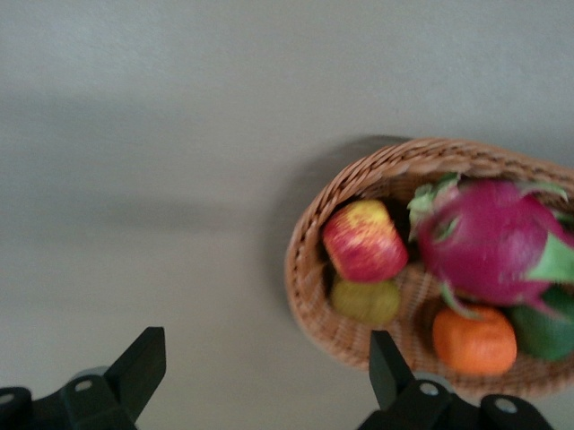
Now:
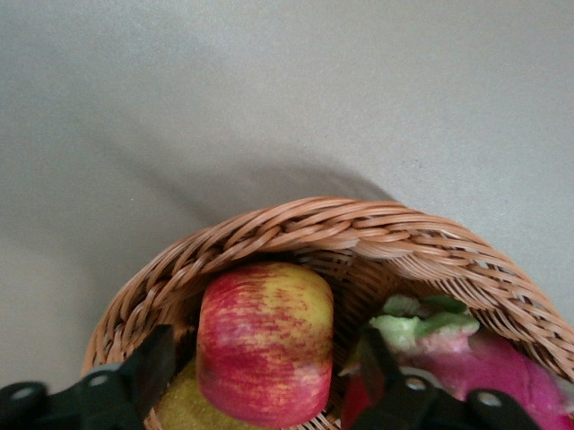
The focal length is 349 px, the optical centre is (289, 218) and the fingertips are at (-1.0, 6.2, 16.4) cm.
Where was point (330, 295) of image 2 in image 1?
[381, 205]
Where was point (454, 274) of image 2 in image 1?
[439, 162]
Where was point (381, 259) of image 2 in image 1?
[402, 173]
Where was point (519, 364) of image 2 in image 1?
[490, 186]
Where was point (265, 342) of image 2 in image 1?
[360, 239]
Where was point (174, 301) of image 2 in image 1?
[312, 247]
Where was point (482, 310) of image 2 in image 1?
[467, 170]
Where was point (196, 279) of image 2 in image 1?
[316, 231]
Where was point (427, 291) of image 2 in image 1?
[436, 176]
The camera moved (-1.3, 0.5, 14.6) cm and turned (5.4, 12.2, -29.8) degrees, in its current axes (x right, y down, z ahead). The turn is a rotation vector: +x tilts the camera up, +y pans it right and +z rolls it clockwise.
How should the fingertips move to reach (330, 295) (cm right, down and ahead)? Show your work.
Match in image 1: (381, 205)
Lens distortion: small
With the camera's turn undone = (381, 205) rotated by (-5.4, -12.2, 29.8) degrees = (294, 264)
Shift in x = 294 - 330 = -36 px
Pixels from centre = 294 - 289 = 5 px
Depth = (focal length * move right - pixels from centre * move ahead) / shift = (349 * (-1.3) - 5 * 14.6) / (-36) = (-453.7 - 73) / (-36) = -526.7 / (-36) = 14.6 cm
Right of the camera = (x - centre x) * depth / focal length = (330 - 289) * 14.6 / 349 = 1.7 cm
Down from the camera = (y - centre y) * depth / focal length = (295 - 218) * 14.6 / 349 = 3.2 cm
From the fingertips = (right, down, depth) - fingertips = (1.7, 3.2, 14.6) - (-1.0, 6.2, 16.4) = (2.7, -3.0, -1.8) cm
Would closing now pinch that exact spot? no
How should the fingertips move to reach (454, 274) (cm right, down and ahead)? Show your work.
Match in image 1: (439, 162)
Lens distortion: small
With the camera's turn undone = (439, 162) rotated by (-5.4, -12.2, 29.8) degrees = (359, 255)
Shift in x = 359 - 454 = -95 px
Pixels from centre = 359 - 289 = 70 px
Depth = (focal length * move right - pixels from centre * move ahead) / shift = (349 * (-1.3) - 70 * 14.6) / (-95) = (-453.7 - 1022) / (-95) = -1475.7 / (-95) = 15.5 cm
Right of the camera = (x - centre x) * depth / focal length = (454 - 289) * 15.5 / 349 = 7.3 cm
Down from the camera = (y - centre y) * depth / focal length = (274 - 218) * 15.5 / 349 = 2.5 cm
From the fingertips = (right, down, depth) - fingertips = (7.3, 2.5, 15.5) - (-1.0, 6.2, 16.4) = (8.3, -3.7, -0.9) cm
Would closing now pinch that exact spot? no
